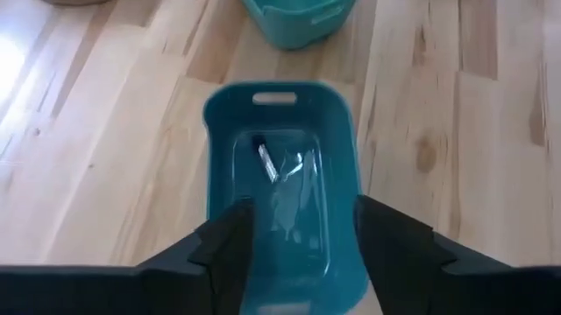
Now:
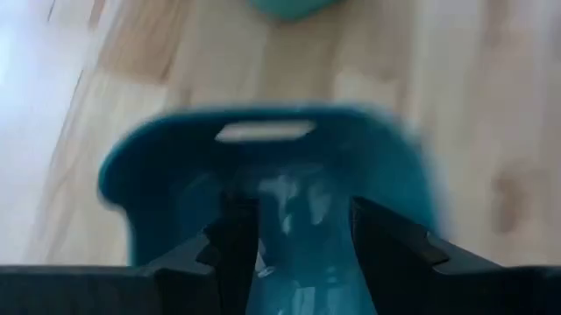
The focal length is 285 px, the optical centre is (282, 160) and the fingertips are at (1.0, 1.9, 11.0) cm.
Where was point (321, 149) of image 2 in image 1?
[305, 113]
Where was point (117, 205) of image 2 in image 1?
[208, 125]
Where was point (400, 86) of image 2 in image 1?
[358, 86]
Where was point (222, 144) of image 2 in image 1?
[255, 105]
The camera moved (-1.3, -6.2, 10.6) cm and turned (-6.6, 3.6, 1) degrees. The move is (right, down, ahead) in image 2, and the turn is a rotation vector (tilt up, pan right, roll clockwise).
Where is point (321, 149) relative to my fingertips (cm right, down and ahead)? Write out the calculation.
In image 1: (305, 113)
Lens distortion: small
With the camera's turn undone = (305, 113) rotated by (6.6, -3.6, -1) degrees = (286, 78)
Parallax in y = 78 − 149 = -71 px
Pixels from centre = 78 − 160 = -82 px
Depth = (focal length × move down − pixels from centre × move ahead) / parallax = (285 × (-6.2) − (-82) × 10.6) / (-71) = (-1767 − (-869.2)) / (-71) = -897.8 / (-71) = 12.6 cm
Right of the camera = (x − centre x) × depth / focal length = (321 − 282) × 12.6 / 285 = 1.7 cm
Down from the camera = (y − centre y) × depth / focal length = (149 − 160) × 12.6 / 285 = -0.5 cm
From the fingertips = (right, down, depth) − fingertips = (1.7, -0.5, 12.6) − (1.0, 1.9, 11.0) = (0.7, -2.4, 1.6) cm
Between the fingers? no
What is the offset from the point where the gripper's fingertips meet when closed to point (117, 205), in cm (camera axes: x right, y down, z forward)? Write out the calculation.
In image 1: (208, 125)
Lens distortion: small
With the camera's turn undone = (208, 125) rotated by (6.6, -3.6, -1) degrees = (186, 92)
Parallax in y = 92 − 205 = -113 px
Pixels from centre = 92 − 160 = -68 px
Depth = (focal length × move down − pixels from centre × move ahead) / parallax = (285 × (-6.2) − (-68) × 10.6) / (-113) = (-1767 − (-720.8)) / (-113) = -1046.2 / (-113) = 9.3 cm
Right of the camera = (x − centre x) × depth / focal length = (117 − 282) × 9.3 / 285 = -5.4 cm
Down from the camera = (y − centre y) × depth / focal length = (205 − 160) × 9.3 / 285 = 1.5 cm
From the fingertips = (right, down, depth) − fingertips = (-5.4, 1.5, 9.3) − (1.0, 1.9, 11.0) = (-6.4, -0.4, -1.7) cm
Between the fingers? no
